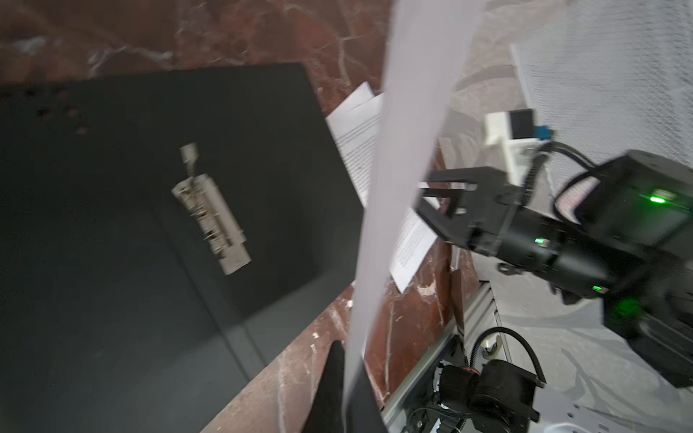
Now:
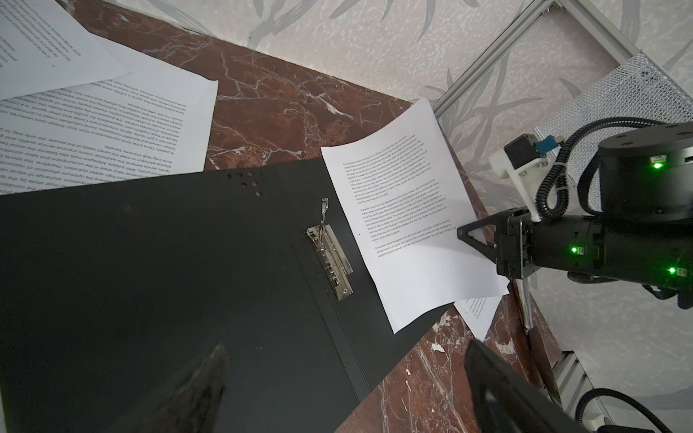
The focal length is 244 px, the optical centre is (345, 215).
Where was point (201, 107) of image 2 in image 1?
out of view
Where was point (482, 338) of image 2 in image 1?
[404, 285]
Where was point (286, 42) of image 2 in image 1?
out of view
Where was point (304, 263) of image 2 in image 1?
[174, 232]
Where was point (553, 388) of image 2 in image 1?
[460, 320]
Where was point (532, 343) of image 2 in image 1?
[453, 281]
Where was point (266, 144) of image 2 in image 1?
[96, 36]
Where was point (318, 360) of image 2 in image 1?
[194, 349]
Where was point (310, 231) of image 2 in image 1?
[180, 187]
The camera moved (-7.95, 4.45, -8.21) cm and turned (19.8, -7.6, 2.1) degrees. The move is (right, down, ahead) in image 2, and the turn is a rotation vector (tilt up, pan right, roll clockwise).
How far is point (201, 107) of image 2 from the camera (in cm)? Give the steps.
Same point in image 1: out of view, so can't triangulate
Depth by eye ≈ 33.8 cm
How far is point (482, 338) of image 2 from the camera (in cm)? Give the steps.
Same point in image 1: (404, 285)
Lens distortion: small, but non-square pixels can throw off triangulation
Depth by eye ≈ 43.6 cm
